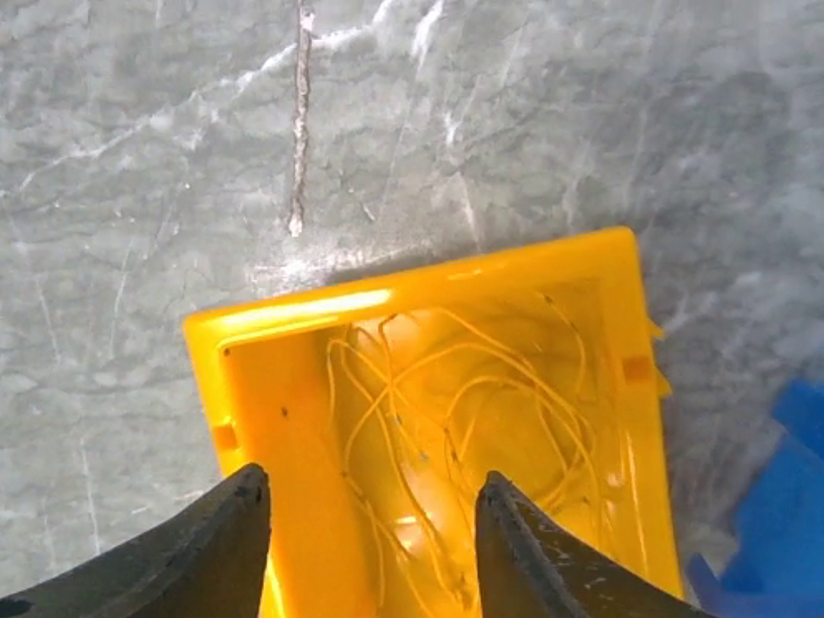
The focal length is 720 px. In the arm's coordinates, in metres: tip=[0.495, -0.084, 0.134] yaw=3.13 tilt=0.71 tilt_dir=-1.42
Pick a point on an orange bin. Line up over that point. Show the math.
Orange bin: pixel (412, 380)
Where the gripper would land: (430, 385)
Offset right in the picture ~ -0.006 m
Offset up in the picture ~ 0.002 m
Picture right, in the arm's axes = (cos(yaw), sin(yaw)) = (cos(3.13), sin(3.13)) = (-1.000, 0.012)
Picture up, in the arm's axes = (-sin(yaw), cos(yaw)) = (-0.012, -1.000)
Move = offset right * picture right + offset up * picture up = -0.006 * (-1.000, 0.012) + 0.002 * (-0.012, -1.000) = (0.006, -0.002) m
New position = tip + move = (0.495, -0.084) + (0.006, -0.002) = (0.501, -0.086) m
Distance to move = sqrt(0.006**2 + (-0.002)**2) = 0.006 m
Lined up before moving (within 0.02 m)? 0.006 < 0.02, so yes
